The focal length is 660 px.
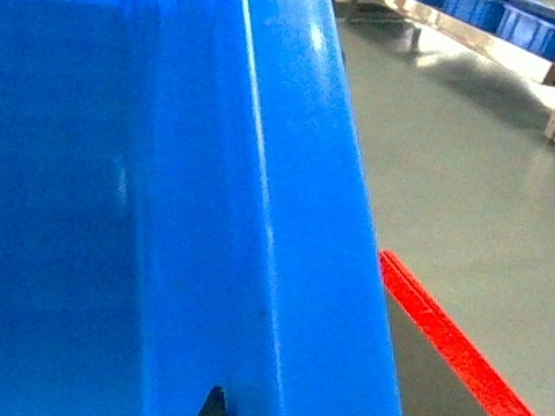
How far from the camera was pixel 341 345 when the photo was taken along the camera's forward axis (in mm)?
77

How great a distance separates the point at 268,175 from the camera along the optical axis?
0.086 m

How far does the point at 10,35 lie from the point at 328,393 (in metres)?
0.245

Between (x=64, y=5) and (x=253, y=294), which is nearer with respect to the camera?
(x=253, y=294)

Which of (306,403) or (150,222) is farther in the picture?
(150,222)

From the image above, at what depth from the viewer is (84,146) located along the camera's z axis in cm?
25.5

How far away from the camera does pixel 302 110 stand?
9.2cm

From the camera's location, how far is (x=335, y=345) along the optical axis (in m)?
0.077

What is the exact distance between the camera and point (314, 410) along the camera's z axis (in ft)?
0.238

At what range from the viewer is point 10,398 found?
0.207 m

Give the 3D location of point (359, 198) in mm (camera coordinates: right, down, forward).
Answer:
(11, -1, 87)

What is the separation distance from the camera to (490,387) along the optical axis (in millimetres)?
486

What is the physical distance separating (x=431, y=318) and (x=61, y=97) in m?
0.396

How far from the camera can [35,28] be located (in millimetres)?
272

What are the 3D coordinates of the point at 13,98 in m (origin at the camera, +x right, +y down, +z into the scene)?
(-0.104, -0.043, 0.258)

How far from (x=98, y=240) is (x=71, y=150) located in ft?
0.128

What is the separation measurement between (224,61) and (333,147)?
28mm

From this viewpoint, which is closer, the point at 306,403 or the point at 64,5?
the point at 306,403

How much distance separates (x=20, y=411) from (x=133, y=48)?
0.150m

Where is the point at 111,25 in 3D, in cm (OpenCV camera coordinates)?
(-7.1, -7.8, 28.6)
